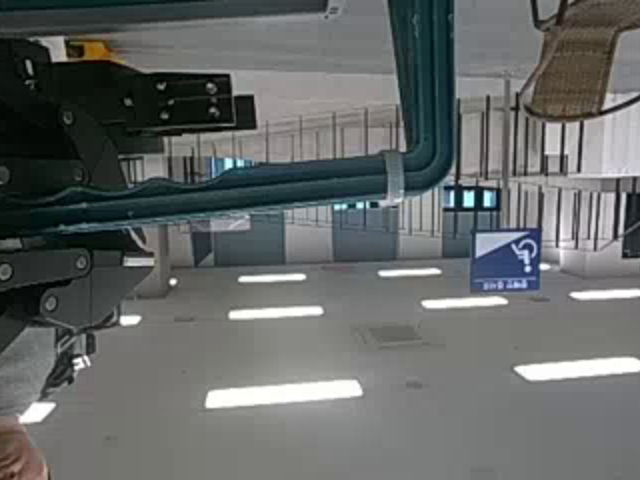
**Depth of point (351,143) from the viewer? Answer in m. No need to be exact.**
Approx. 4.9 m.

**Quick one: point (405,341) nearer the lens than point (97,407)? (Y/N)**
N.

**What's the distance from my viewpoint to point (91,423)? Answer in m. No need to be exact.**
Approx. 3.2 m.

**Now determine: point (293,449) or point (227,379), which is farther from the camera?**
Point (227,379).

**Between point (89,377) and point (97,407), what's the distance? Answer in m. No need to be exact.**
Approx. 0.6 m.

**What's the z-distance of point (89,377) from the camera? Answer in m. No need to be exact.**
Approx. 4.0 m.

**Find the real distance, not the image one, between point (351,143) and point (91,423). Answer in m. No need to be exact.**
Approx. 3.6 m.

